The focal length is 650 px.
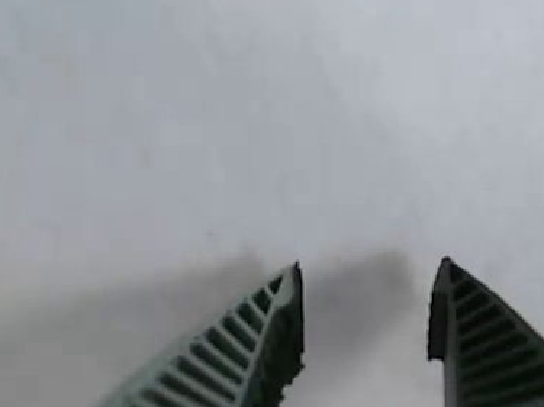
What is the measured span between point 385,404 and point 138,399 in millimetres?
59

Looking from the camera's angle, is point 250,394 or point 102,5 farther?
point 102,5

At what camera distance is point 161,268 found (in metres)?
0.131

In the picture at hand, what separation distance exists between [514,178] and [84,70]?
3.54 inches

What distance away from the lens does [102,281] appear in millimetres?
131

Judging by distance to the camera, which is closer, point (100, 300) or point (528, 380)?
point (528, 380)

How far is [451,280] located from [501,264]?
0.025 meters

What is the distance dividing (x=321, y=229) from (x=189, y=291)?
1.12 inches

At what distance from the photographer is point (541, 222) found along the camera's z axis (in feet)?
0.442

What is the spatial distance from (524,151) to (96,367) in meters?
0.096

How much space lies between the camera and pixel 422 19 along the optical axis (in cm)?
13.4

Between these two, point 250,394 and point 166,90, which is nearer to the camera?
point 250,394

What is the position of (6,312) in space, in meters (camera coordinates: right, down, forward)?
(-0.049, 0.020, 0.130)

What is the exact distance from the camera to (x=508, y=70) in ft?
0.442

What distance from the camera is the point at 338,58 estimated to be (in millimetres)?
133

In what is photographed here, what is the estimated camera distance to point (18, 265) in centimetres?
13.0

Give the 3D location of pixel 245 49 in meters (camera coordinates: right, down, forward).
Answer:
(-0.005, -0.031, 0.132)

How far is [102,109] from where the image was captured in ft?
0.430

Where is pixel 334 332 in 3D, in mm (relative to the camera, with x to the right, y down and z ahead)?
(13, 26, 133)

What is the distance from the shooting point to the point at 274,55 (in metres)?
0.133
